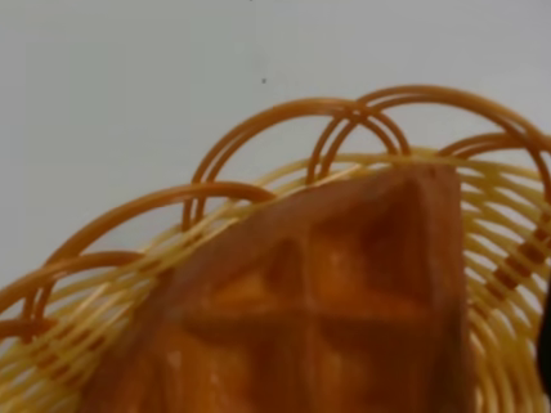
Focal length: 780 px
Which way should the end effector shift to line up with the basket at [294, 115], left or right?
right
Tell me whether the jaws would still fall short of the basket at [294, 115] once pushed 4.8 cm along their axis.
yes
